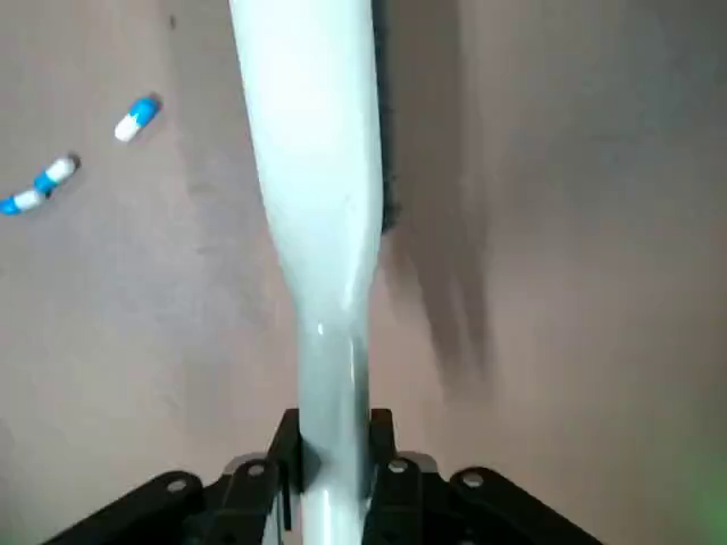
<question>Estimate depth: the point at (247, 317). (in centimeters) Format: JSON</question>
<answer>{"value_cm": 21.5}</answer>
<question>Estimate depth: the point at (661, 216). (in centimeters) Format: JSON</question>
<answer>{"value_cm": 18.9}</answer>
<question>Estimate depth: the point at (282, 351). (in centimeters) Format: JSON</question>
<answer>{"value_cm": 22.2}</answer>
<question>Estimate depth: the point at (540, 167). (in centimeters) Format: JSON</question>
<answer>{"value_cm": 18.1}</answer>
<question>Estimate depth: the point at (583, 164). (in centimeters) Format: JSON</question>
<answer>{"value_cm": 18.0}</answer>
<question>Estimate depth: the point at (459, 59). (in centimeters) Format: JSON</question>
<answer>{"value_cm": 16.5}</answer>
